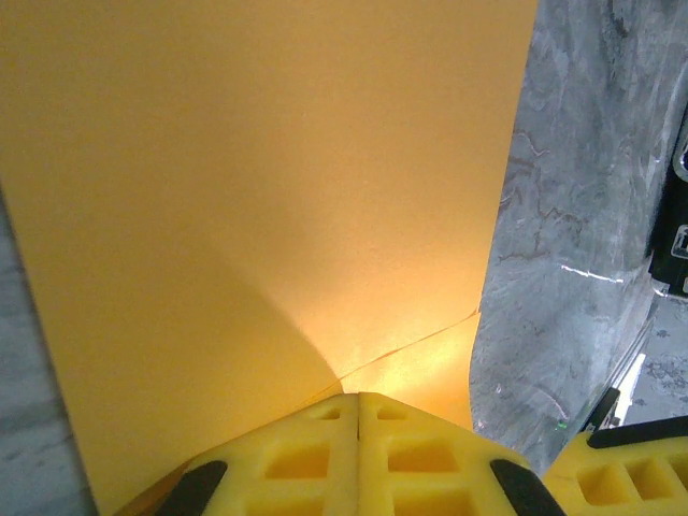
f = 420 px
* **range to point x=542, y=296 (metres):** 0.175
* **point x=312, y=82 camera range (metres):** 0.063
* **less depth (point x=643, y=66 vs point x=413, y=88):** point x=413, y=88
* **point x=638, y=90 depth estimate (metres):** 0.199
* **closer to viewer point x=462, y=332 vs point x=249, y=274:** point x=249, y=274
